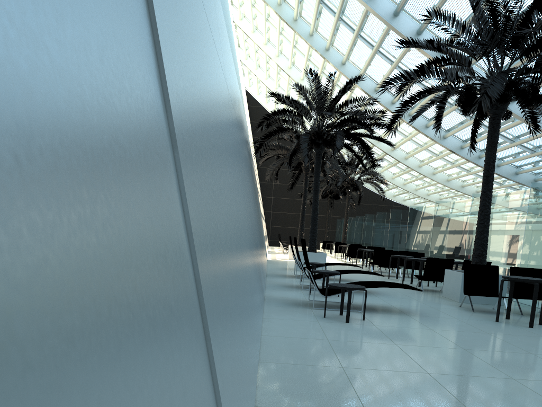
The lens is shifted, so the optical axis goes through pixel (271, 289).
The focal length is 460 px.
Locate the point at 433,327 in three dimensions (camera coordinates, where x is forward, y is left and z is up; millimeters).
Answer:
(6852, -2409, -560)

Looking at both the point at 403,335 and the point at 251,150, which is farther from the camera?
the point at 251,150

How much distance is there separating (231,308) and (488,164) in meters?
9.45

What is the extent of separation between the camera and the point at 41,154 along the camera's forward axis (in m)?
0.67

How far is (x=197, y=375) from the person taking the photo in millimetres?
1532

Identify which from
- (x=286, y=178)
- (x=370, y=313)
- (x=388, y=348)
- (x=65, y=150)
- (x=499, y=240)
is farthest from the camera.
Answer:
(x=286, y=178)

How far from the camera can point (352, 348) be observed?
5.19 meters

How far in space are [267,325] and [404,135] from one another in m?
21.4

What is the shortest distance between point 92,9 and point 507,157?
2351 centimetres

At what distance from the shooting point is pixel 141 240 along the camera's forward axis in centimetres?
112

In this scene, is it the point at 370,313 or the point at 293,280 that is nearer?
the point at 370,313

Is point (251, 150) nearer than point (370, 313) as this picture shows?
No

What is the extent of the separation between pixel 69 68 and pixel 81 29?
0.16 meters

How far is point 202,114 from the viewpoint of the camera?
8.89 ft

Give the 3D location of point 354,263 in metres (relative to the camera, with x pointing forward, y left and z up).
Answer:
(22.90, -4.16, 1.31)

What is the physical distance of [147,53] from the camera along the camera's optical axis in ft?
4.96

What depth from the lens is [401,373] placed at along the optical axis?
4343 mm

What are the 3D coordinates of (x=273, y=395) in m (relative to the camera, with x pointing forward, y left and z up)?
(3.52, -0.02, -0.81)

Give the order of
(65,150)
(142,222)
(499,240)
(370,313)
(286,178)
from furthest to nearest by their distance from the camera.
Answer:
1. (286,178)
2. (499,240)
3. (370,313)
4. (142,222)
5. (65,150)

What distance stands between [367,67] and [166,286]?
21132mm

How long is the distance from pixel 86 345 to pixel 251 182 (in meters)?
12.0

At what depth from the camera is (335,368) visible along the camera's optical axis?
4.36 m

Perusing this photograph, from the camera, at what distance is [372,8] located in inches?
589
